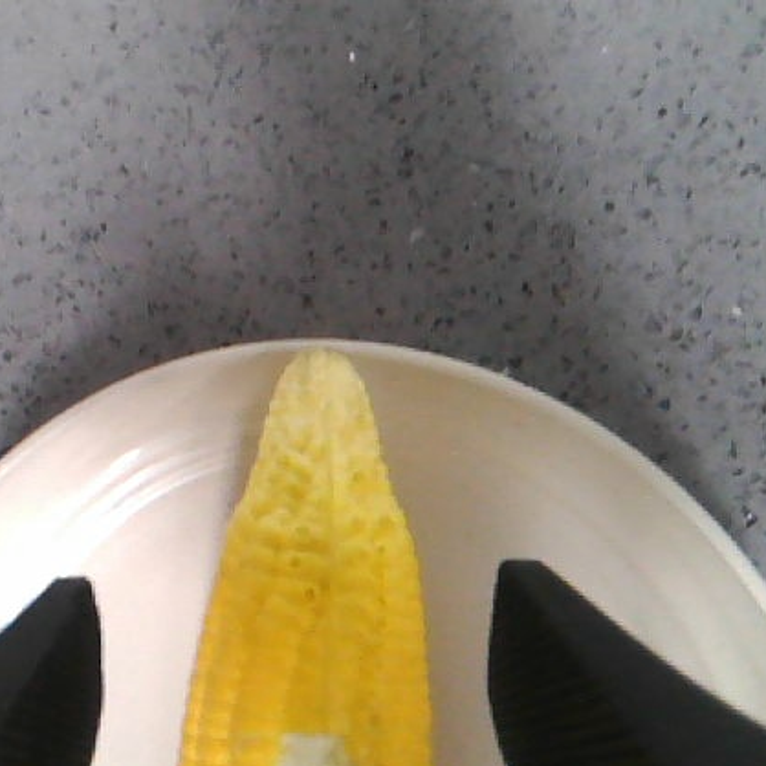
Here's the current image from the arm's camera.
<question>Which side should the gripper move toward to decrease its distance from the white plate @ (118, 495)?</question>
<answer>left</answer>
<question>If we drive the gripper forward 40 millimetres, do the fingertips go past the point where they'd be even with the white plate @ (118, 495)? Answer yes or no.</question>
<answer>no</answer>
